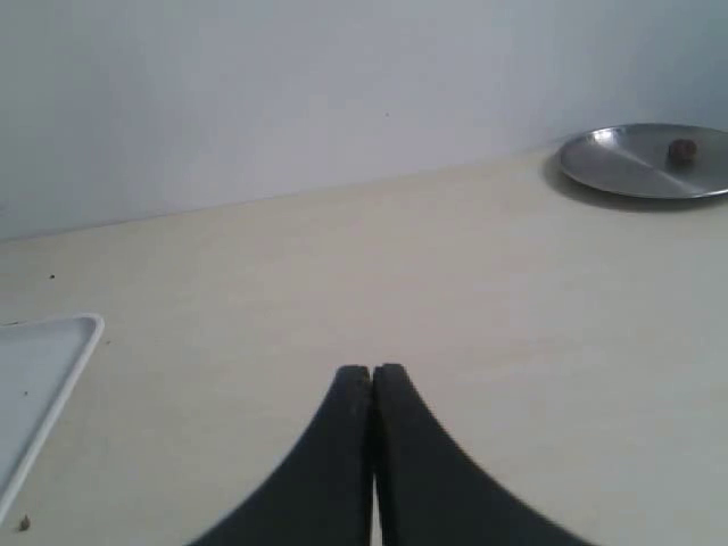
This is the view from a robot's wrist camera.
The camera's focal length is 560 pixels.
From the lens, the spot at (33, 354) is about 45.6 cm away.
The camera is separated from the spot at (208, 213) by 65.6 cm.
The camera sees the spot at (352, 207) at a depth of 62.6 cm.
